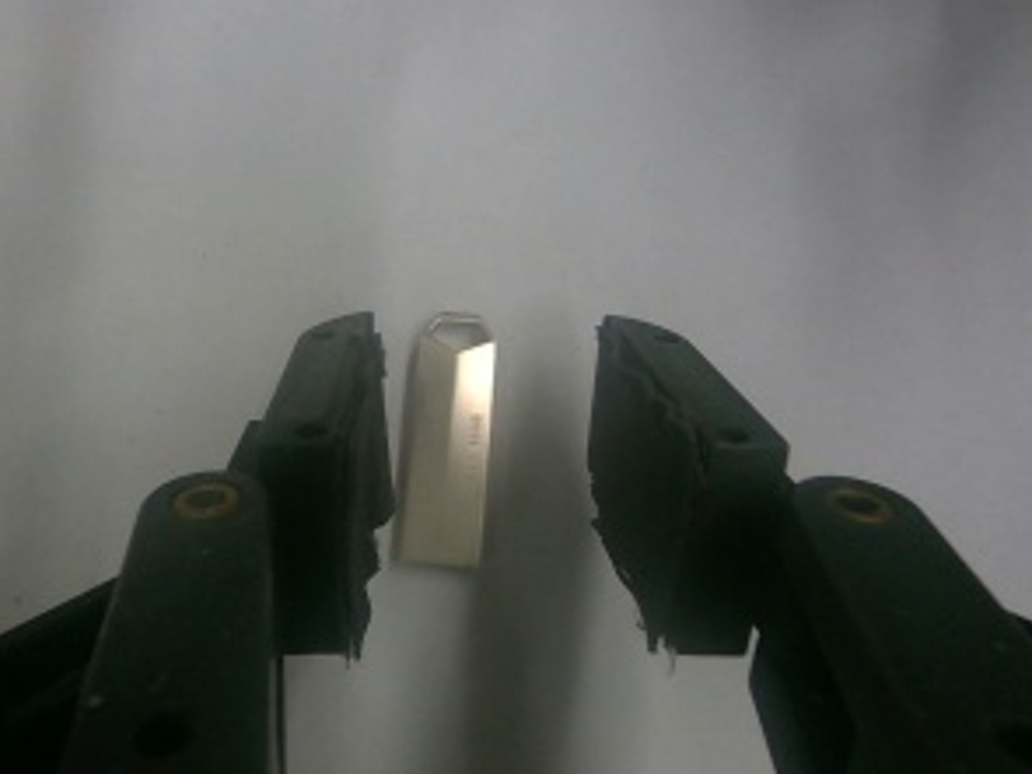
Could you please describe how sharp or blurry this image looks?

Somewhat soft and blurry.

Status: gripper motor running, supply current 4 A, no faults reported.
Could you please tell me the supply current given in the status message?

The supply current is 4 A.

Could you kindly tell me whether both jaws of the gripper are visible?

Yes, both are visible.

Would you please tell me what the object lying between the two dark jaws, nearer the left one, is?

It looks like a small silver USB stick with a loop at one end.

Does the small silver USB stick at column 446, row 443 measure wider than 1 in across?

no

